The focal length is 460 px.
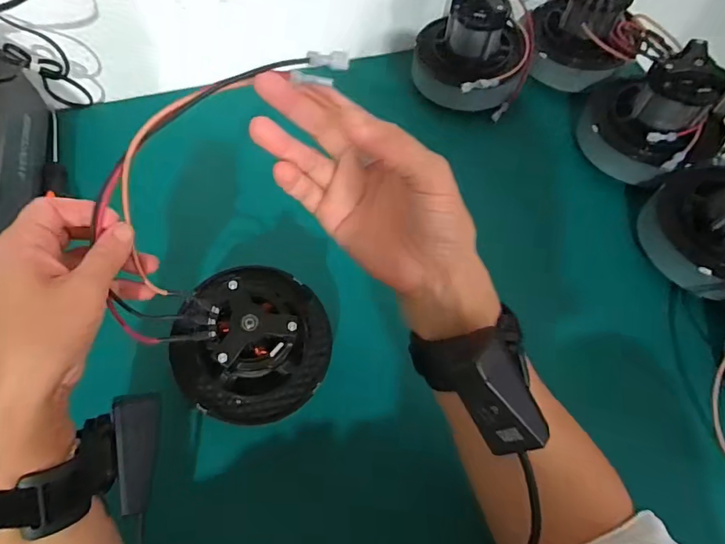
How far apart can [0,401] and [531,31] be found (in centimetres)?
61.8

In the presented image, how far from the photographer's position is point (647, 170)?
0.476 metres

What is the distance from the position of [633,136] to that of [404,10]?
0.989 ft

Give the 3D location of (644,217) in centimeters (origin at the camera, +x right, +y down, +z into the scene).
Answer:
(27.4, -5.4, 47.1)

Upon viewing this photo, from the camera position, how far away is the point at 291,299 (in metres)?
0.378

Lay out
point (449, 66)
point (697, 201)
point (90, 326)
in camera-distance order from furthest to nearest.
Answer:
1. point (449, 66)
2. point (697, 201)
3. point (90, 326)

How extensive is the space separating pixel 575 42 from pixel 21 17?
61.1cm

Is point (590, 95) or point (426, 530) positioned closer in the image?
point (426, 530)

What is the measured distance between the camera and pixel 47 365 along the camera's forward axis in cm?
22.2

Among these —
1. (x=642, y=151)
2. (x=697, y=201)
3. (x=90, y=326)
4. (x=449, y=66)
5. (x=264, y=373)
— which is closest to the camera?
(x=90, y=326)

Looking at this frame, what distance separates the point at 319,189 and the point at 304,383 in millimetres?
166

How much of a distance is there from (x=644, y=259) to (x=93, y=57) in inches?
24.89

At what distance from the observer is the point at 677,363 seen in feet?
1.380

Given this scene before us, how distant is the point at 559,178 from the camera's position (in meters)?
0.491

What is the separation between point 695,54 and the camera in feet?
1.469

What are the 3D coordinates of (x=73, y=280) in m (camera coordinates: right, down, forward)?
(-0.159, 0.005, 0.237)

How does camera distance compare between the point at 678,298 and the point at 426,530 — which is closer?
the point at 426,530

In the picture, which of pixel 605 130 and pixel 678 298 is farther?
pixel 605 130

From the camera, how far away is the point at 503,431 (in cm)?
24.1

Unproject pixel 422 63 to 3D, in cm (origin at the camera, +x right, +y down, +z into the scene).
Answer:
(7.0, -24.9, 55.2)

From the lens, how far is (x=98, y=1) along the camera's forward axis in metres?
0.458

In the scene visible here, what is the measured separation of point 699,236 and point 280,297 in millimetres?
373

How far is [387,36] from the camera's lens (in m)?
0.588
